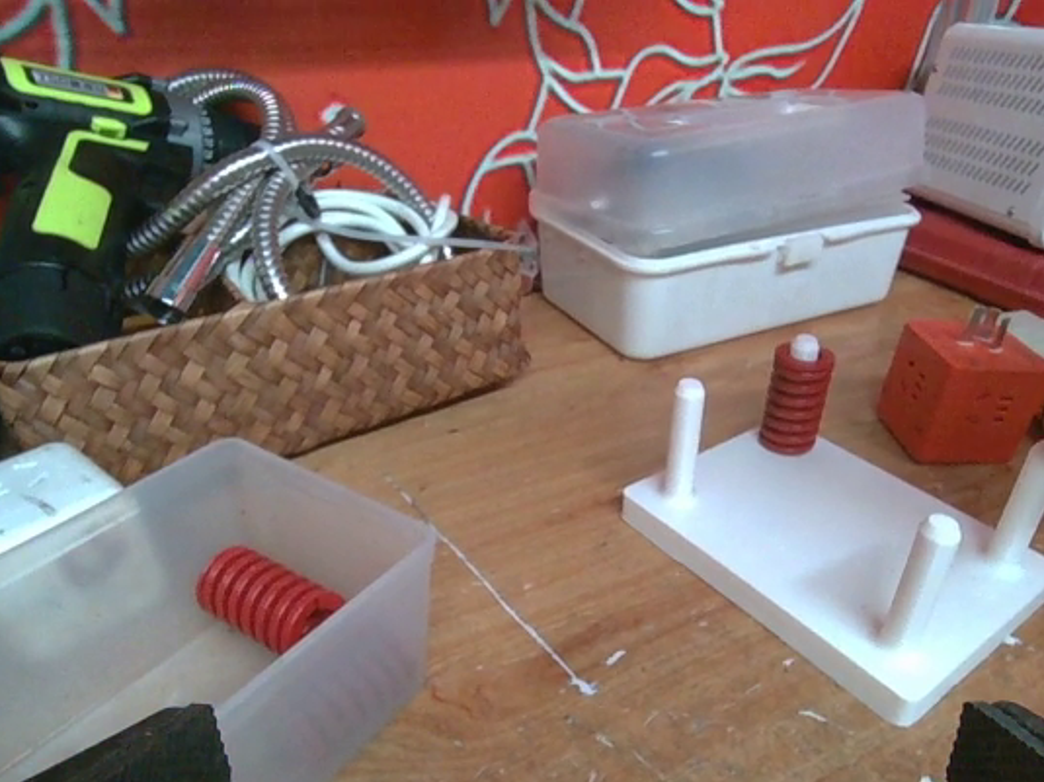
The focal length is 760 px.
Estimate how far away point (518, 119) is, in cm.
57.5
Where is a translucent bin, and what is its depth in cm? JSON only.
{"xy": [660, 182], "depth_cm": 44.7}
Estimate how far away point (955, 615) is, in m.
0.303
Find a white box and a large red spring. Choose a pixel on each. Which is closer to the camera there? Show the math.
White box: at (652, 309), depth ≈ 48.3 cm
Large red spring: at (804, 363), depth ≈ 36.7 cm
Compare the depths: 36.7 < 48.3
Closer: large red spring
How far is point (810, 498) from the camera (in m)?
0.365
